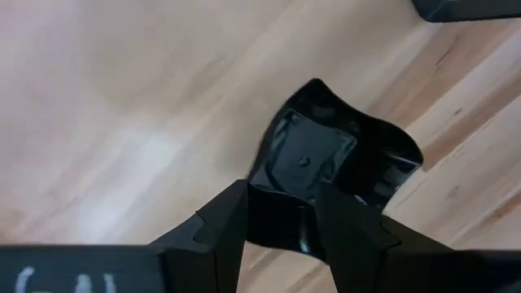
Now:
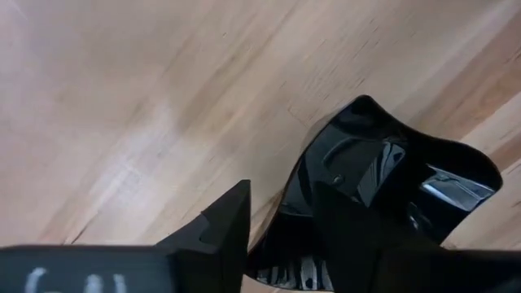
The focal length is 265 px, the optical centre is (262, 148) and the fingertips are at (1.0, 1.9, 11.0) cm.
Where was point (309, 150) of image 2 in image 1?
[276, 129]
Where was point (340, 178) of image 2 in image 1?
[305, 160]
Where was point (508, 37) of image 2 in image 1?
[426, 55]
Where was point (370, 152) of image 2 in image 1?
[331, 137]
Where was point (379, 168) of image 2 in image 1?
[338, 152]
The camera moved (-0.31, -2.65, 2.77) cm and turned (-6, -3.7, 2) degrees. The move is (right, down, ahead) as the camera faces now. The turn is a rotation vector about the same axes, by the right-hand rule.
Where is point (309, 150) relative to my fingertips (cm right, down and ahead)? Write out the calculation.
In image 1: (276, 129)
Lens distortion: small
With the camera's turn undone = (276, 129) rotated by (6, 3.7, -2) degrees = (292, 100)
Disparity in y = 100 - 150 = -50 px
Pixels from centre = 100 - 148 = -48 px
Depth = (focal length * move down - pixels from centre * move ahead) / disparity = (265 * (-2.65) - (-48) * 2.77) / (-50) = (-702.25 - (-132.96)) / (-50) = -569.29 / (-50) = 11.4 cm
Right of the camera = (x - centre x) * depth / focal length = (309 - 262) * 11.4 / 265 = 2.0 cm
Down from the camera = (y - centre y) * depth / focal length = (150 - 148) * 11.4 / 265 = 0.1 cm
From the fingertips = (right, down, depth) - fingertips = (2.0, 0.1, 11.4) - (1.0, 1.9, 11.0) = (1.0, -1.8, 0.4) cm
Is that point where the fingertips would close? maybe
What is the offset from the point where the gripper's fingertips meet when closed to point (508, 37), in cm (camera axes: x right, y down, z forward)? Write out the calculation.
In image 1: (426, 55)
Lens distortion: small
With the camera's turn undone = (426, 55) rotated by (6, 3.7, -2) degrees = (455, 11)
Disparity in x = 455 - 508 = -53 px
Pixels from centre = 455 - 262 = 193 px
Depth = (focal length * move right - pixels from centre * move ahead) / disparity = (265 * (-0.31) - 193 * 2.77) / (-53) = (-82.15 - 534.61) / (-53) = -616.76 / (-53) = 11.6 cm
Right of the camera ~ 10.9 cm
Down from the camera ~ -5.0 cm
From the fingertips = (right, down, depth) - fingertips = (10.9, -5.0, 11.6) - (1.0, 1.9, 11.0) = (9.9, -6.9, 0.6) cm
Is that point where the fingertips would close? no
